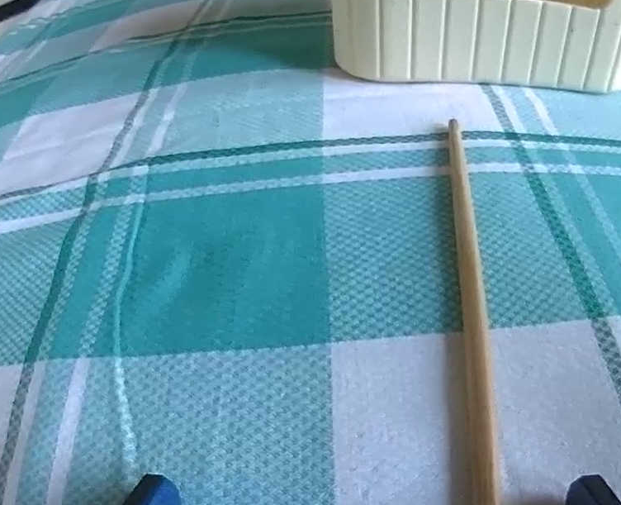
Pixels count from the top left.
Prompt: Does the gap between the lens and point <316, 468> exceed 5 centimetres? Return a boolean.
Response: True

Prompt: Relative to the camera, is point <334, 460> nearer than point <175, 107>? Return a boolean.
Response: True

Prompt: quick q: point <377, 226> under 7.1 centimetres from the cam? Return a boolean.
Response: False

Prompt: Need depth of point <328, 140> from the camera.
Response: That's 20.5 centimetres.

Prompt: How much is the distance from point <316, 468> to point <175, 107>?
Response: ~19.3 centimetres

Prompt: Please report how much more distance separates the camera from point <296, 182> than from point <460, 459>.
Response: 7.9 centimetres more distance.

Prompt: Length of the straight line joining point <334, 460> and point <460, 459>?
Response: About 3.0 centimetres.

